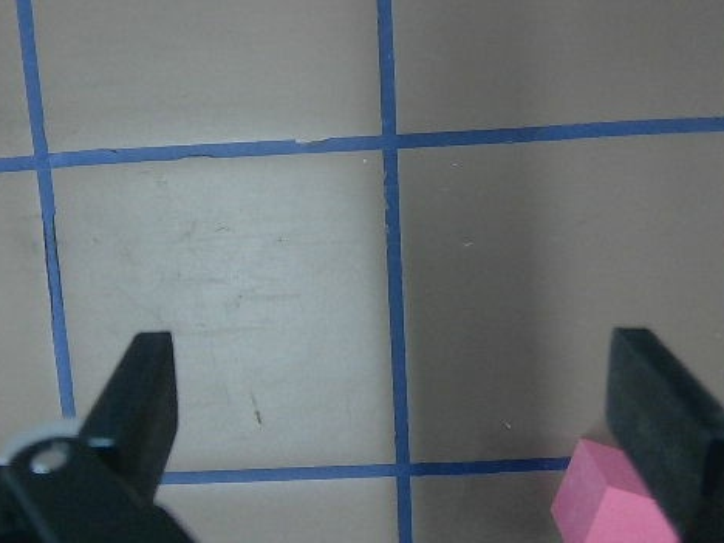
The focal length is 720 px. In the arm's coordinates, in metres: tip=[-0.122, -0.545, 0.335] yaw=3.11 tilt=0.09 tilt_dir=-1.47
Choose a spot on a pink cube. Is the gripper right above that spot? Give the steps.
Pink cube: at (602, 505)
Going straight down, the gripper lands at: (373, 169)
Offset right in the image ≈ 0.141 m
Offset up in the image ≈ -0.205 m
Image right, in the arm's axes = (cos(yaw), sin(yaw)) = (cos(3.11), sin(3.11)) = (-1.000, 0.032)
Image up, in the arm's axes = (-sin(yaw), cos(yaw)) = (-0.032, -1.000)
Move = offset right · image right + offset up · image up = 0.141 · (-1.000, 0.032) + (-0.205) · (-0.032, -1.000) = (-0.134, 0.210) m
Target = tip + move = (-0.122, -0.545) + (-0.134, 0.210) = (-0.256, -0.335) m
Length of the move = √((-0.134)² + 0.210²) = 0.249 m
Lined up (within 0.02 m)? 0.249 ≥ 0.02, so no
